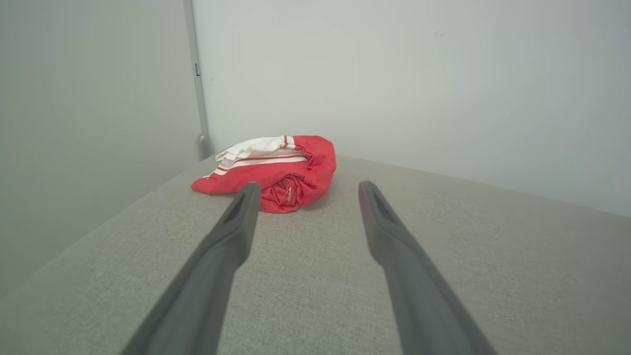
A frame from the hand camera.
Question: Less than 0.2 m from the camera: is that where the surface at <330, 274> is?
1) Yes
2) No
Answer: 2) No

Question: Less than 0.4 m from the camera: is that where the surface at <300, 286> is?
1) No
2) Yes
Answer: 2) Yes

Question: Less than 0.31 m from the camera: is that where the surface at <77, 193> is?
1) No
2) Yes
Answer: 1) No

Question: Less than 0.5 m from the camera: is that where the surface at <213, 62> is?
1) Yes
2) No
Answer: 2) No

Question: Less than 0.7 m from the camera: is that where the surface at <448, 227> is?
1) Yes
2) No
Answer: 1) Yes

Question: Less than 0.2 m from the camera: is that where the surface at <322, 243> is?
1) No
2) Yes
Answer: 1) No

